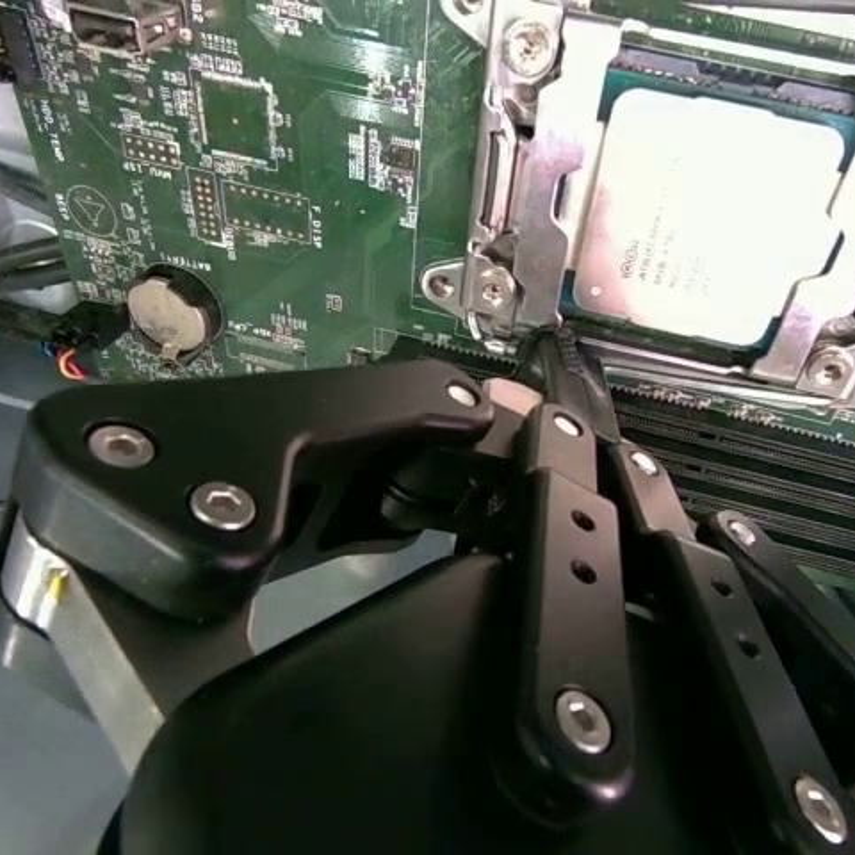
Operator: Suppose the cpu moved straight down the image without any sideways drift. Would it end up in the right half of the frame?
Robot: yes
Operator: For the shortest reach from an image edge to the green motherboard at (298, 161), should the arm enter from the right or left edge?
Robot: left
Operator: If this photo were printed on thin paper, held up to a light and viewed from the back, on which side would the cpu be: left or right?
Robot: left
